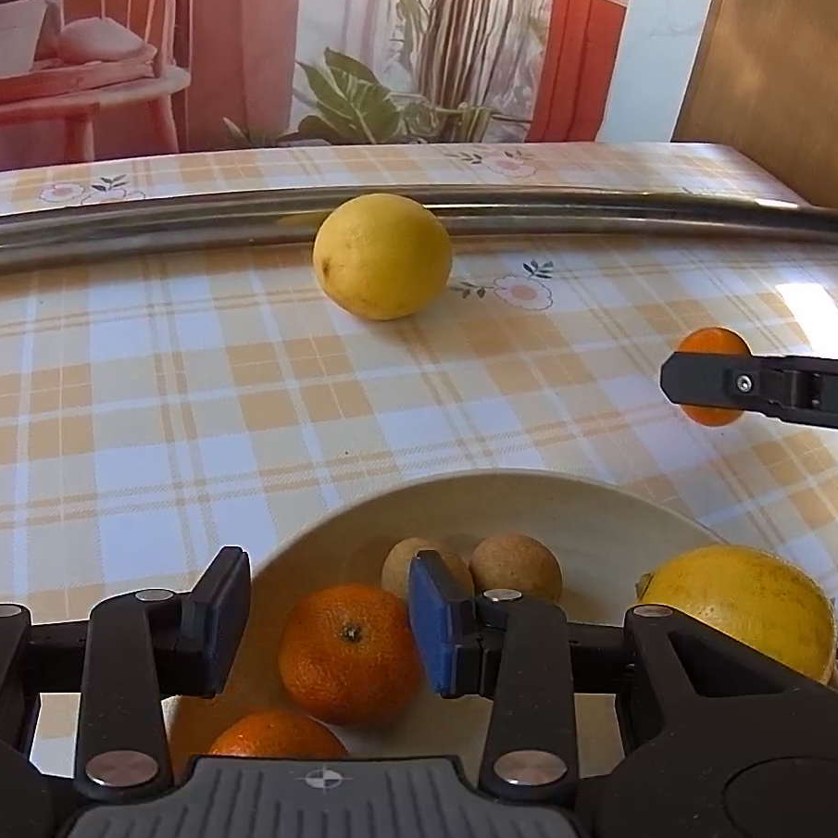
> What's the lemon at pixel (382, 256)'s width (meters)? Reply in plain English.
To fit around the lemon at pixel (382, 256), the fingers should spread 0.060 m.
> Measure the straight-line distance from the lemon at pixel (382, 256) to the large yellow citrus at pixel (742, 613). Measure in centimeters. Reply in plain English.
The distance separating the lemon at pixel (382, 256) and the large yellow citrus at pixel (742, 613) is roughly 19.0 cm.
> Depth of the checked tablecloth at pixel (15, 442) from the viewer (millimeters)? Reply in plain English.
The distance between the lens and the checked tablecloth at pixel (15, 442) is 237 mm.
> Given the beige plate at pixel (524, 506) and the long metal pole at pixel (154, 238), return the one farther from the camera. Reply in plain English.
Of the beige plate at pixel (524, 506) and the long metal pole at pixel (154, 238), the more distant from the viewpoint is the long metal pole.
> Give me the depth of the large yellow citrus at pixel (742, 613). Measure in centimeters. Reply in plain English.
The z-distance from the camera to the large yellow citrus at pixel (742, 613) is 14.6 cm.
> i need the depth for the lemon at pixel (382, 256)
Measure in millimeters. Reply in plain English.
Measured from the camera, the lemon at pixel (382, 256) is 276 mm away.
